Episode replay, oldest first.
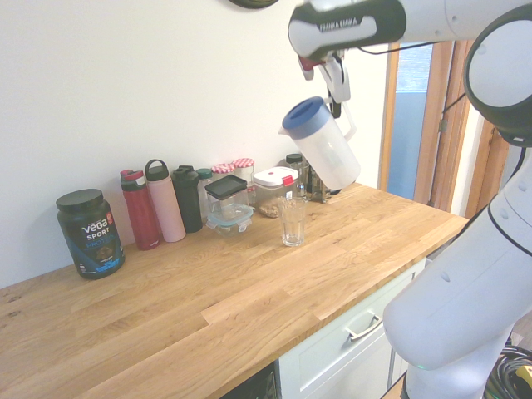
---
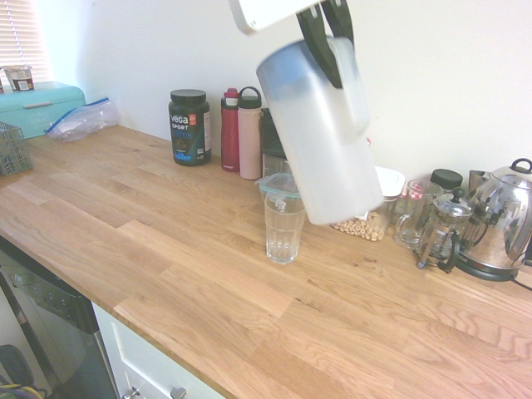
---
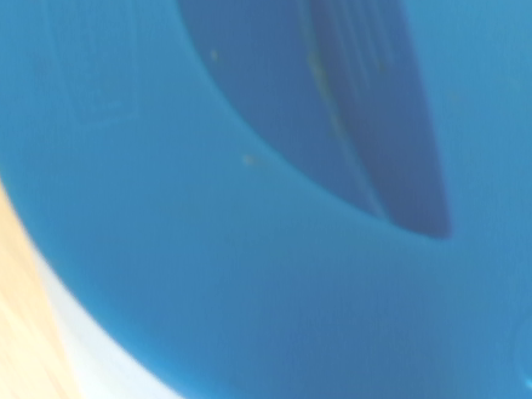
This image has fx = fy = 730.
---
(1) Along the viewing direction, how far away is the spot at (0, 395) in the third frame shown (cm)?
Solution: 52 cm.
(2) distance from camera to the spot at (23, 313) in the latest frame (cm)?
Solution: 51 cm.
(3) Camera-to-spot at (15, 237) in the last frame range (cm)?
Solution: 49 cm.
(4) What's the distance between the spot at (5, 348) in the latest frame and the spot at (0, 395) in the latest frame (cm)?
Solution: 4 cm.
